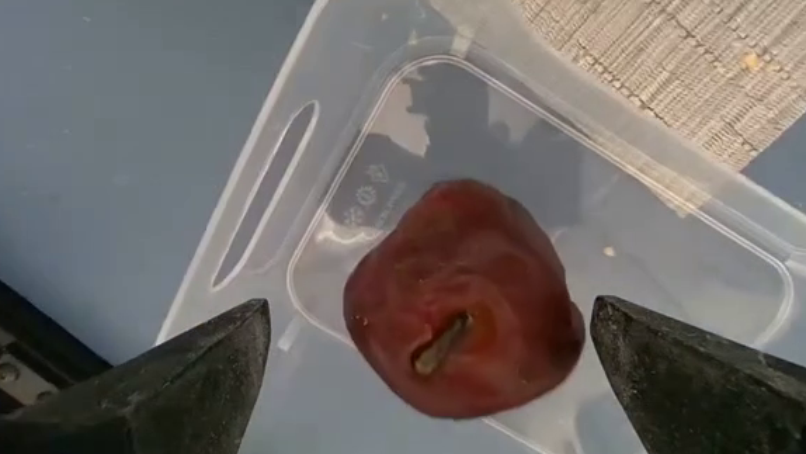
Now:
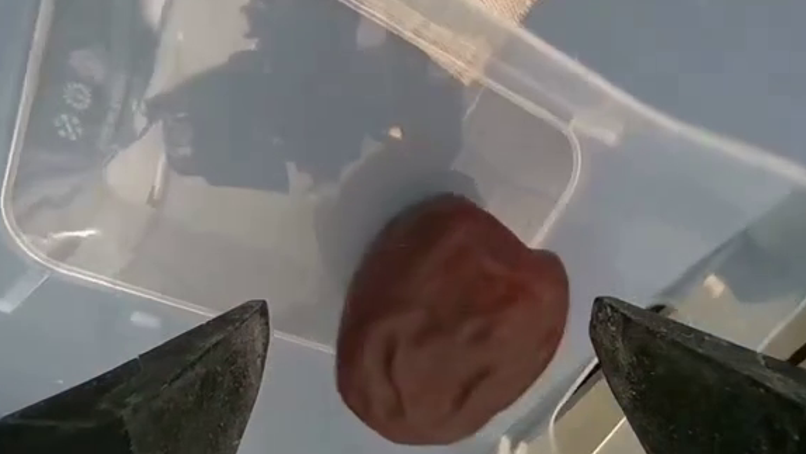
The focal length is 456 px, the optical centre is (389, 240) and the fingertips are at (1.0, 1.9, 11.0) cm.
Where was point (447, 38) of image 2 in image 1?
[669, 177]
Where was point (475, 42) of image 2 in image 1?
[695, 183]
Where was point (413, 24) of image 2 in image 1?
[639, 162]
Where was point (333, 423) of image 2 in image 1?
out of view
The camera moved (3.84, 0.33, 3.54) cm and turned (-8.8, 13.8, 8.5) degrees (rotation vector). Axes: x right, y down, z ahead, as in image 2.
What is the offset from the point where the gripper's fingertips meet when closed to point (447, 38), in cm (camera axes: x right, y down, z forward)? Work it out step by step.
Match in image 1: (669, 177)
Lens distortion: small
Without the rotation = (669, 177) rotated by (8.8, -13.8, -8.5) degrees = (527, 83)
Disparity in x = 527 − 447 = 80 px
Pixels from centre = 527 − 389 = 138 px
Depth = (focal length × move right − pixels from centre × move ahead) / disparity = (456 × 3.84 − 138 × 3.54) / 80 = (1751.04 − 488.52) / 80 = 1262.52 / 80 = 15.8 cm
Right of the camera = (x − centre x) × depth / focal length = (447 − 389) × 15.8 / 456 = 2.0 cm
Down from the camera = (y − centre y) × depth / focal length = (38 − 240) × 15.8 / 456 = -7.0 cm
From the fingertips = (right, down, depth) − fingertips = (2.0, -7.0, 15.8) − (1.0, 1.9, 11.0) = (1.0, -8.9, 4.8) cm
If I closed now, would that point be between the fingertips? no
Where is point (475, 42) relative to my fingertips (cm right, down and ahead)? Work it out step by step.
Match in image 1: (695, 183)
Lens distortion: small
Without the rotation = (695, 183) rotated by (8.8, -13.8, -8.5) degrees = (548, 87)
Disparity in x = 548 − 475 = 73 px
Pixels from centre = 548 − 389 = 159 px
Depth = (focal length × move right − pixels from centre × move ahead) / disparity = (456 × 3.84 − 159 × 3.54) / 73 = (1751.04 − 562.86) / 73 = 1188.18 / 73 = 16.3 cm
Right of the camera = (x − centre x) × depth / focal length = (475 − 389) × 16.3 / 456 = 3.1 cm
Down from the camera = (y − centre y) × depth / focal length = (42 − 240) × 16.3 / 456 = -7.1 cm
From the fingertips = (right, down, depth) − fingertips = (3.1, -7.1, 16.3) − (1.0, 1.9, 11.0) = (2.1, -9.0, 5.3) cm
If I closed now, would that point be between the fingertips? no
